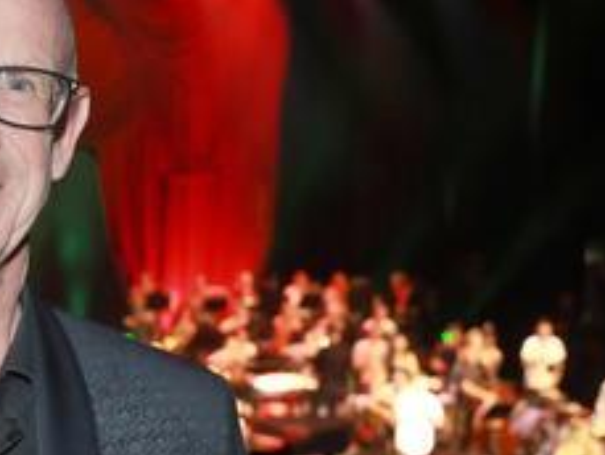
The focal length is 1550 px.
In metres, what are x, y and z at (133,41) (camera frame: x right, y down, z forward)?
(-1.66, -1.83, 15.25)

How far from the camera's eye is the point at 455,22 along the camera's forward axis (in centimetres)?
1695

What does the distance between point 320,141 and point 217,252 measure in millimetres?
1697

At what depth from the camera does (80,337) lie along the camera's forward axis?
6.09 feet

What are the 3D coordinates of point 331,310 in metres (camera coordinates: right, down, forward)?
(0.25, 0.72, 13.41)

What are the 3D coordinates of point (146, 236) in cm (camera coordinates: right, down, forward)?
(-159, 9, 1570)

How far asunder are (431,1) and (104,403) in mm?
15315

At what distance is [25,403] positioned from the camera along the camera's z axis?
1.77 metres

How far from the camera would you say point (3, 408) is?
1.76 metres

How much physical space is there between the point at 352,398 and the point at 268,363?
0.92 metres

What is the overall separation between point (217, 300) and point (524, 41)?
4.60m

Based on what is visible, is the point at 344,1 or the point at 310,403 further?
the point at 344,1

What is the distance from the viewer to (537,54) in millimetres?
17038

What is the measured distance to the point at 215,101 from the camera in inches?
630

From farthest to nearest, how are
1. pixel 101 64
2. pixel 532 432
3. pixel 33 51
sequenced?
pixel 101 64 → pixel 532 432 → pixel 33 51

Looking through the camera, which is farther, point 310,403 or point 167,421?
point 310,403

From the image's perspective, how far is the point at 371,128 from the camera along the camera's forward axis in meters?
16.8

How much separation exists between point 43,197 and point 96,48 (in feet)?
43.8

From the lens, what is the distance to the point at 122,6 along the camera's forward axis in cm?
1499

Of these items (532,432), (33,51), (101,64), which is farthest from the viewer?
(101,64)

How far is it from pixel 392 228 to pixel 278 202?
1.31 m

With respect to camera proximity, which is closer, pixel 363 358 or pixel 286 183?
pixel 363 358

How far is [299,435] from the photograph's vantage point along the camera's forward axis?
11.1 metres
